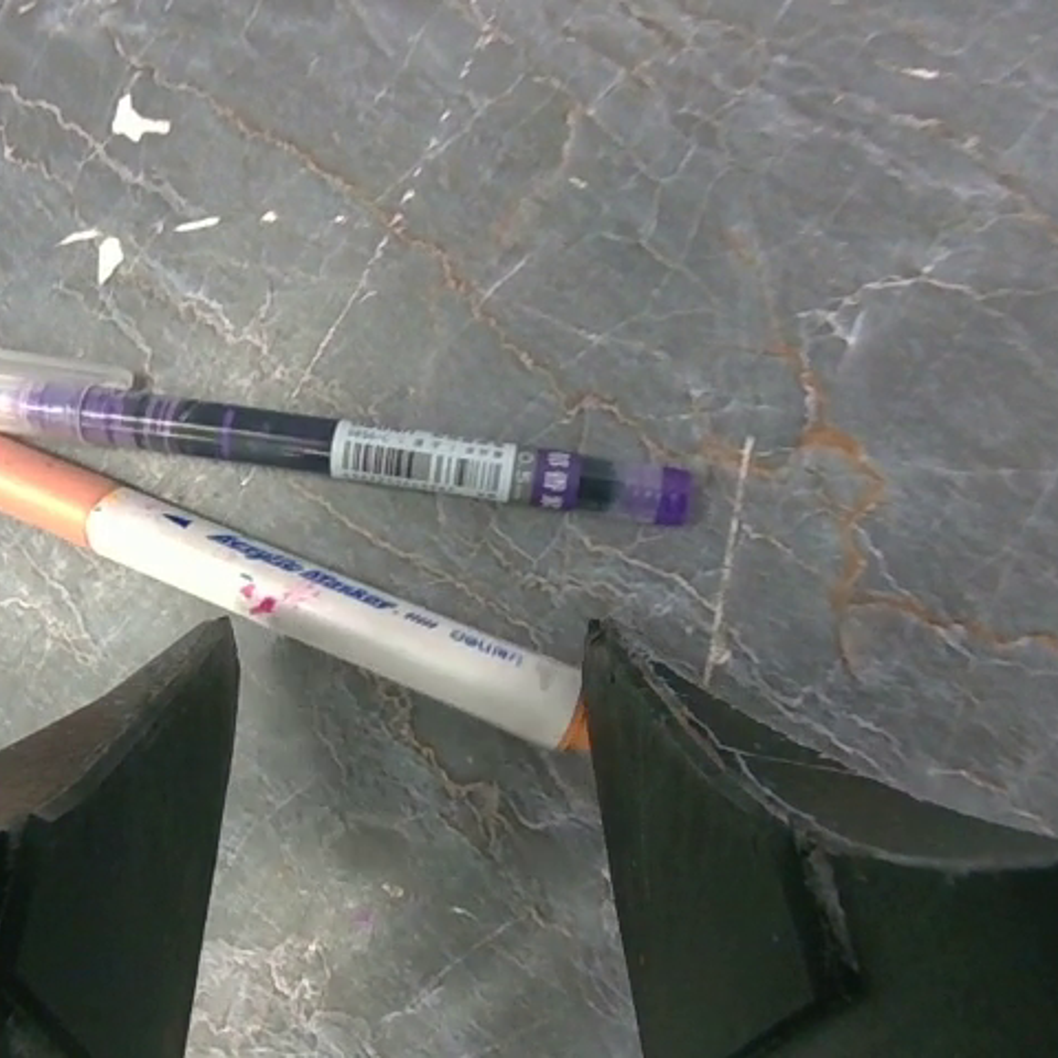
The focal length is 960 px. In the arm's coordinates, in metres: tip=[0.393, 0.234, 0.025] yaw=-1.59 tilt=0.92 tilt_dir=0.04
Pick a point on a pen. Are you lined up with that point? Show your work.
Pen: pixel (499, 682)
Going straight down, the gripper lands at: (413, 637)
Gap right in the picture ~ 0.014 m
Gap up in the picture ~ -0.008 m
Picture right, in the arm's axes = (cos(yaw), sin(yaw)) = (cos(-1.59), sin(-1.59)) = (-0.019, -1.000)
Picture up, in the arm's axes = (-sin(yaw), cos(yaw)) = (1.000, -0.019)
Move = gap right * picture right + gap up * picture up = 0.014 * (-0.019, -1.000) + (-0.008) * (1.000, -0.019) = (-0.008, -0.014) m
New position = tip + move = (0.393, 0.234) + (-0.008, -0.014) = (0.385, 0.220) m
Length of the move = sqrt((-0.008)**2 + (-0.014)**2) = 0.016 m
Lined up (within 0.02 m)? 0.016 < 0.02, so yes
